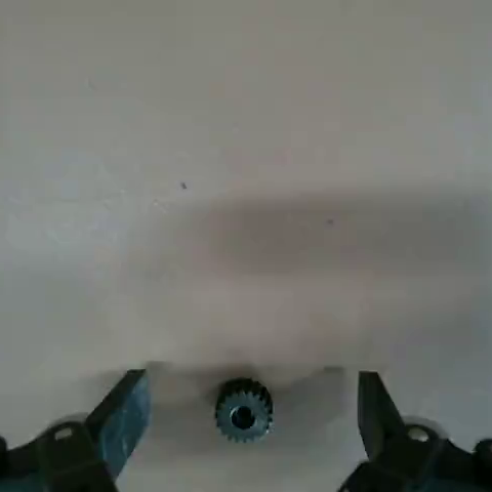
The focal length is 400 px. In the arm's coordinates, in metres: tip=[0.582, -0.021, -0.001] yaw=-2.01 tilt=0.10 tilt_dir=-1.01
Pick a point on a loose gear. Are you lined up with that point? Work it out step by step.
Loose gear: at (243, 410)
Spot straight below the gripper: (255, 380)
Error right in the image ≈ -0.004 m
Error up in the image ≈ -0.010 m
Image right, in the arm's axes = (cos(yaw), sin(yaw)) = (cos(-2.01), sin(-2.01)) = (-0.425, -0.905)
Image up, in the arm's axes = (-sin(yaw), cos(yaw)) = (0.905, -0.425)
Move = error right × image right + error up × image up = -0.004 × (-0.425, -0.905) + (-0.010) × (0.905, -0.425) = (-0.007, 0.008) m
New position = tip + move = (0.582, -0.021) + (-0.007, 0.008) = (0.575, -0.013) m
Length of the move = √((-0.007)² + 0.008²) = 0.011 m
Lined up (within 0.02 m)? 0.011 < 0.02, so yes
